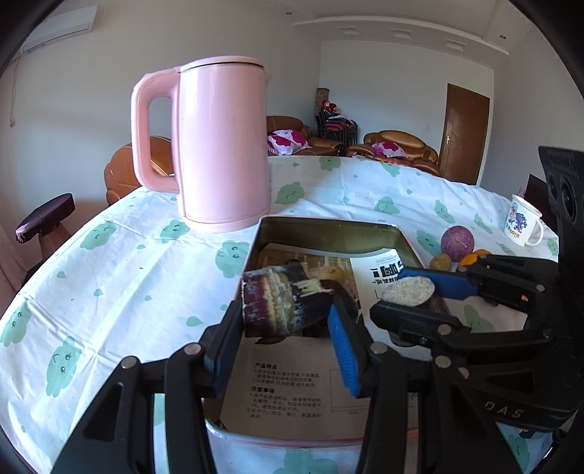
Input: Distance from camera: which is greater, pixel (143,164) or pixel (414,100)?
Output: pixel (414,100)
Input: Can you tell me whether pixel (223,228) or pixel (329,355) is closer to the camera?
Output: pixel (329,355)
Input: I want to know how far pixel (358,152) is from the camera. Roughly is fine.
Output: 311 centimetres
Input: distance camera pixel (320,194)
Roughly is fine.
Output: 38 centimetres
Input: Say the depth of pixel (458,322). Roughly is fine.
Output: 8 centimetres
